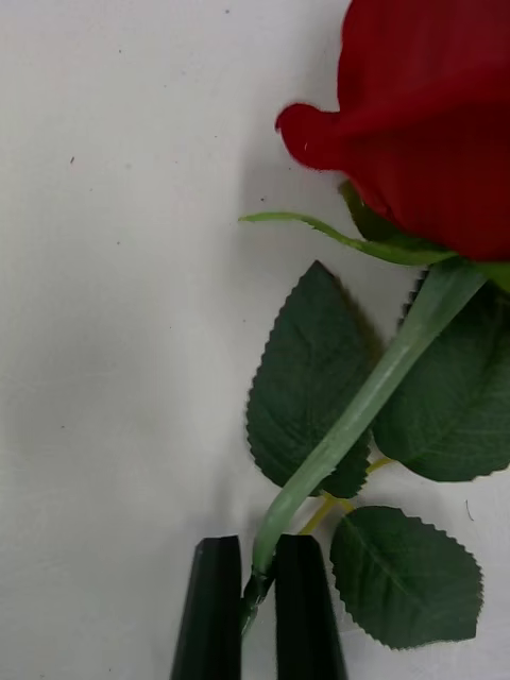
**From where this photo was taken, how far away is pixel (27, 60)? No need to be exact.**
~10 centimetres

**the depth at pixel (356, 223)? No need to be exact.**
~10 centimetres

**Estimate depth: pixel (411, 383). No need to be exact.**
~9 centimetres

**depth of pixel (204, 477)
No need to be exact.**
~11 centimetres

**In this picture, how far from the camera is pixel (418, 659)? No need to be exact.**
~12 centimetres

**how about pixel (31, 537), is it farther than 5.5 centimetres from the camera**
yes

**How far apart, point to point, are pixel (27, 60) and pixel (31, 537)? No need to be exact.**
~12 centimetres

